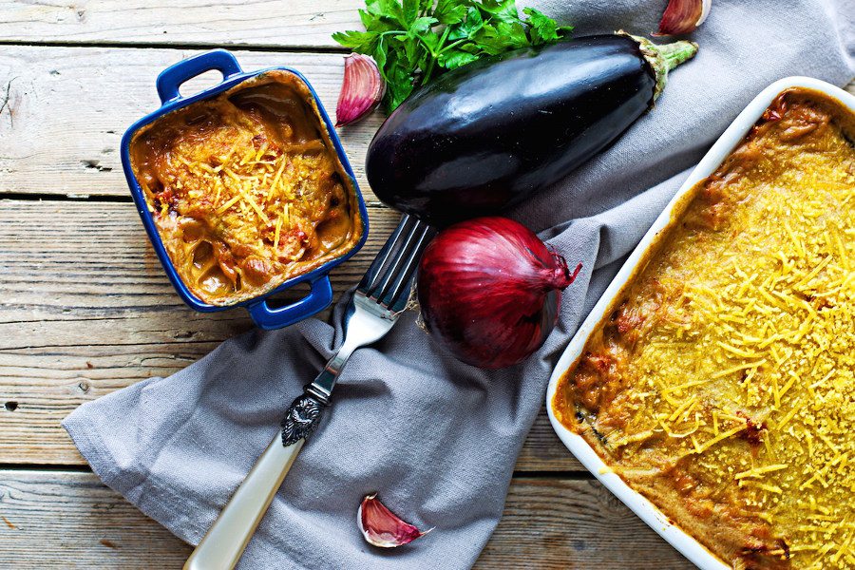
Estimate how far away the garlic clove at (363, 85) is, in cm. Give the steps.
Endpoints: (356, 53), (343, 126)
Real size: about 3.9 cm
Apparent size = sqrt((356 - 343)^2 + (126 - 53)^2) = 74 px
Focal length: about 1330 px
Depth = focal length * real size / apparent size = 1330 * 3.9 / 74 = 70.1 cm
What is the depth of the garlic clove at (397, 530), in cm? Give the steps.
Endpoints: (365, 495), (429, 533)
Real size: about 3.8 cm
Apparent size = sqrt((429 - 365)^2 + (533 - 495)^2) = 74 px
Depth = focal length * real size / apparent size = 1330 * 3.8 / 74 = 68.3 cm
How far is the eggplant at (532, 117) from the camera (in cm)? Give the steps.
Endpoints: (396, 210), (688, 41)
Real size: about 16.8 cm
Apparent size = sqrt((688 - 396)^2 + (210 - 41)^2) = 337 px
Depth = focal length * real size / apparent size = 1330 * 16.8 / 337 = 66.3 cm
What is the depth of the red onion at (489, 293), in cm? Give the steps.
Endpoints: (426, 247), (552, 330)
Real size: about 7.4 cm
Apparent size = sqrt((552 - 426)^2 + (330 - 247)^2) = 151 px
Depth = focal length * real size / apparent size = 1330 * 7.4 / 151 = 65.2 cm
